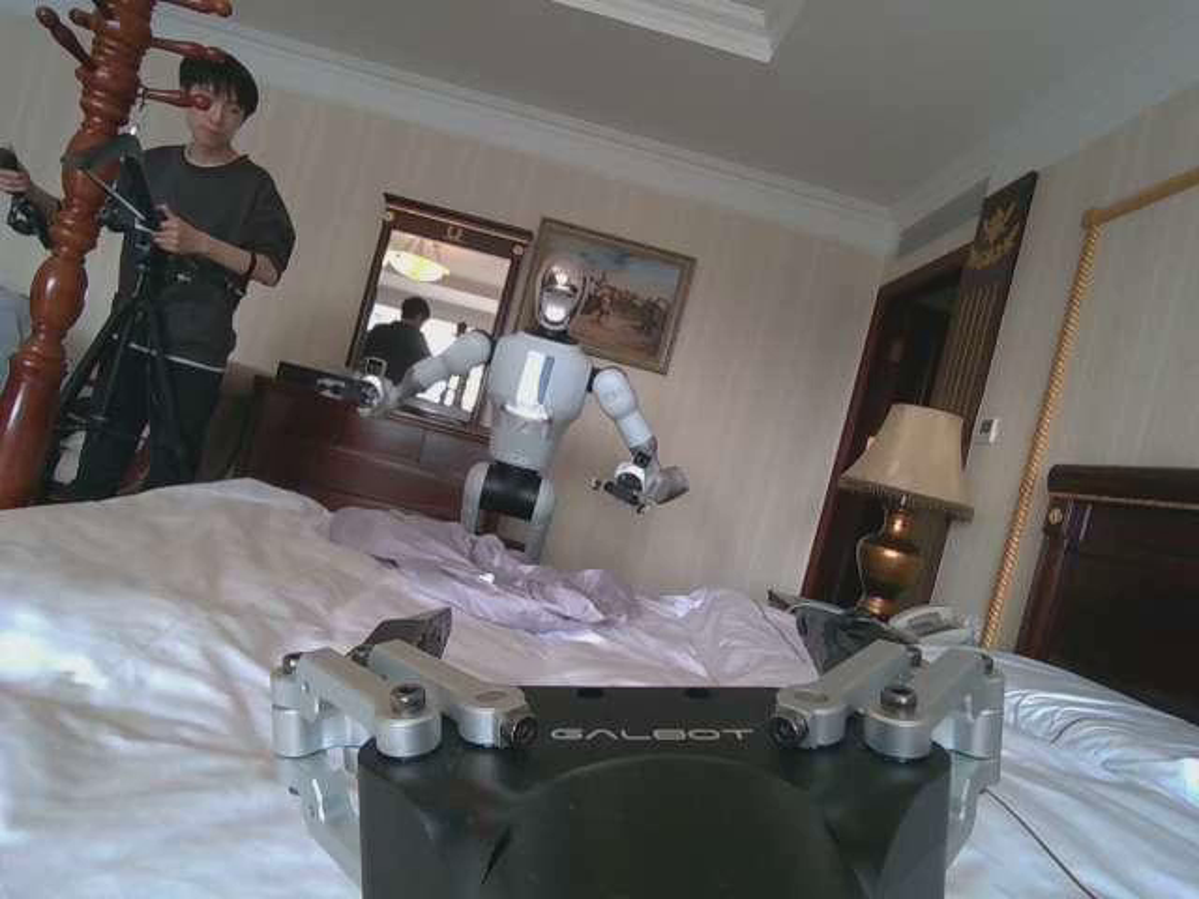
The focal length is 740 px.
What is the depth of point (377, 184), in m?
3.632
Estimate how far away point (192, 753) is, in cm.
53.5
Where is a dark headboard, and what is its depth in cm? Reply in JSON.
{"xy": [1113, 600], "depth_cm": 171.7}
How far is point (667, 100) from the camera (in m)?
3.224
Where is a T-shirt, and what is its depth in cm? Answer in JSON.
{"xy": [231, 201], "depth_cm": 212.8}
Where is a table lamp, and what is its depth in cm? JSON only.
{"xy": [909, 467], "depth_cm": 234.0}
